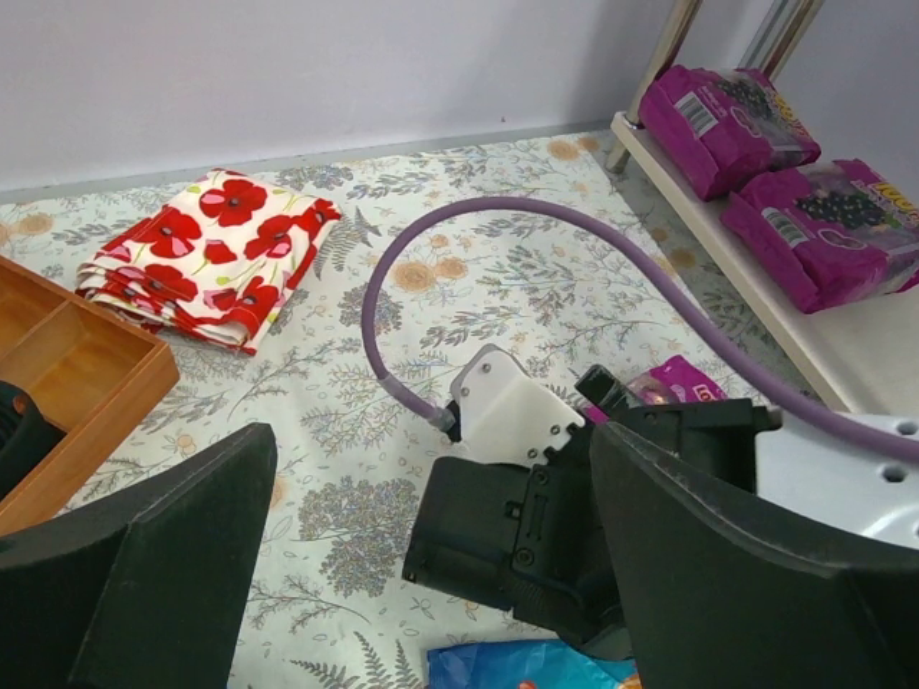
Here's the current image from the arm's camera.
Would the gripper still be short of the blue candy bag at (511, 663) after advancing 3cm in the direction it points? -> Nope.
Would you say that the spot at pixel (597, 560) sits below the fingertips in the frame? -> Yep.
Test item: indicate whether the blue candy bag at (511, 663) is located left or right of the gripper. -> Right.
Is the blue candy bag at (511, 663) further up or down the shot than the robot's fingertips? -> Down.
